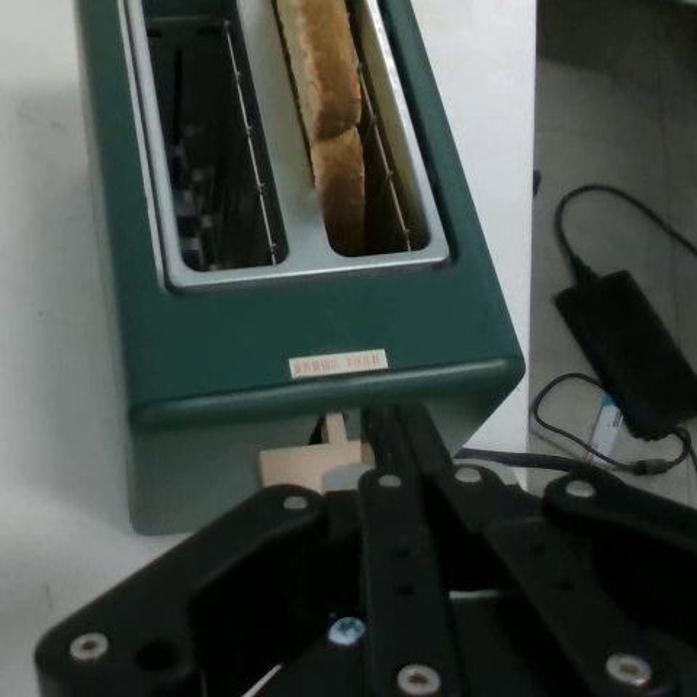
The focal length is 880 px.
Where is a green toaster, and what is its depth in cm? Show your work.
Position in the image: (257, 333)
Edges: (103, 269), (479, 226)
Size in pixels = √((479 − 103)² + (269 − 226)²) = 378 px
Physical size ≈ 12.2 cm
Depth = focal length × physical size / size in pixels = 880 × 12.2 / 378 = 28.4 cm
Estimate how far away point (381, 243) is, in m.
0.319
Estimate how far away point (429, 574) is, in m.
0.115
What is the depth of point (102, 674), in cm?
10.3
